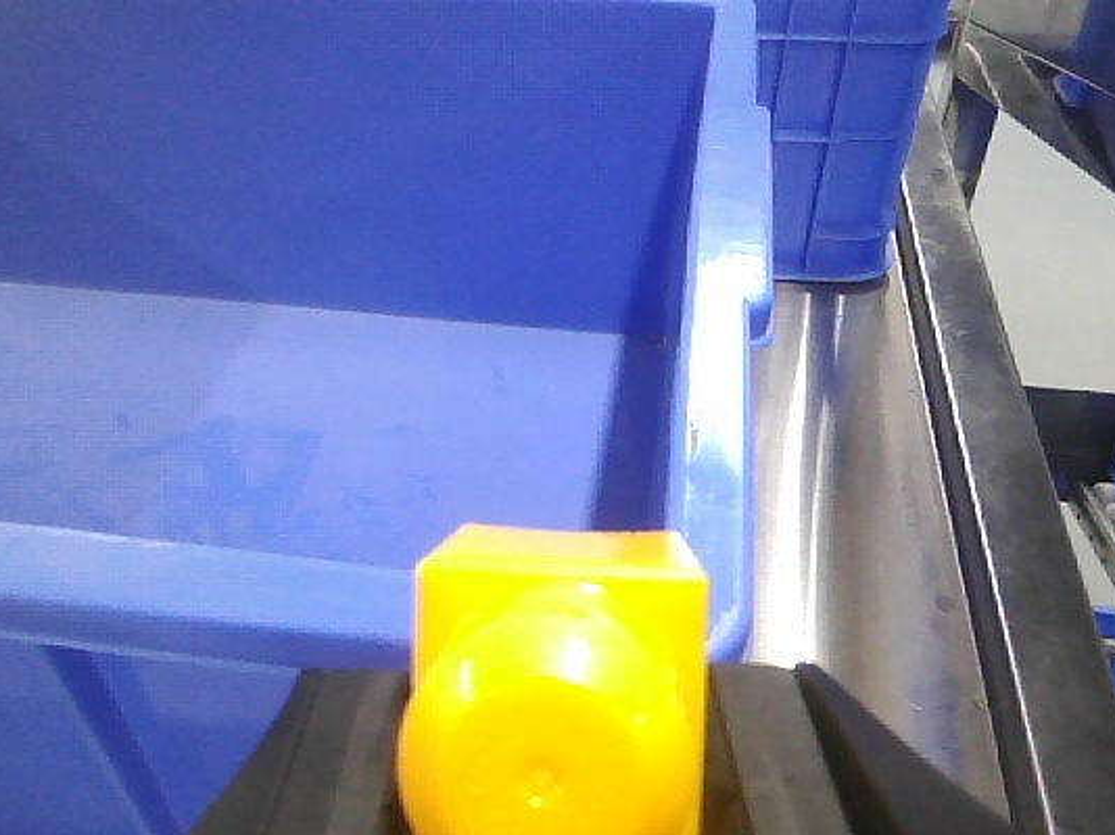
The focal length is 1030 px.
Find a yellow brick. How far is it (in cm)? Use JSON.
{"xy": [554, 775], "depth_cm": 9.1}
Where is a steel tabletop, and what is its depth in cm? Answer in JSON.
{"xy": [871, 525], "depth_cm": 44.5}
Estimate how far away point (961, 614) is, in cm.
40.6
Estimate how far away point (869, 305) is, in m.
0.57
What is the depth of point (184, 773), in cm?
26.1
